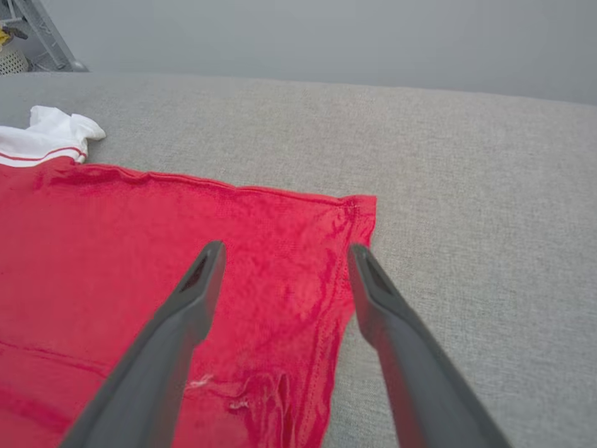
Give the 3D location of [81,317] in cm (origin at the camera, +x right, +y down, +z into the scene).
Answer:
(-15.2, 6.6, 20.4)

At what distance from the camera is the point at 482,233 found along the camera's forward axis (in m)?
0.228

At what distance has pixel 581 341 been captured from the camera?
7.29 inches

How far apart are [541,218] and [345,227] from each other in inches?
5.63

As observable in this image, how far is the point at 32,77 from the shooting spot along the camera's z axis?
0.439 meters

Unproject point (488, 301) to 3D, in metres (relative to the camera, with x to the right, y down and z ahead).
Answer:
(0.117, 0.048, 0.200)

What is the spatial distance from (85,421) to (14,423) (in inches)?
7.98

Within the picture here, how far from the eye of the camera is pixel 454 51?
47.0 cm

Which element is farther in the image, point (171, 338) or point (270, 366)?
point (270, 366)

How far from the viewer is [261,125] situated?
0.312 metres

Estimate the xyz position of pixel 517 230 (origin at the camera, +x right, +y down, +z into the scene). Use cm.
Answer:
(15.5, 0.5, 22.9)

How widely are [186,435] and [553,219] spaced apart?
28.0cm

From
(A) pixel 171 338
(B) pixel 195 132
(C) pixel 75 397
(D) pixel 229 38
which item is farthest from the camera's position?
(D) pixel 229 38

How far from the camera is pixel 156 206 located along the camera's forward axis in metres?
0.250

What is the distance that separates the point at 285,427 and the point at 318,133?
24.0 centimetres

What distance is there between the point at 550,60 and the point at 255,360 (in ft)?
1.827

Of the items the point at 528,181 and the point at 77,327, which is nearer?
the point at 77,327

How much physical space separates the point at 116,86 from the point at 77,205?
21.8cm

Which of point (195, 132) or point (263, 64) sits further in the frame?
point (263, 64)

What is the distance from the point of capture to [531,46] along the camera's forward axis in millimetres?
439

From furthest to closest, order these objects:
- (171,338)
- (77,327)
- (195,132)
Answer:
(195,132), (77,327), (171,338)

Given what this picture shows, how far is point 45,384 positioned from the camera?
181 millimetres

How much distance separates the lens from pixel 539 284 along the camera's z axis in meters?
0.205
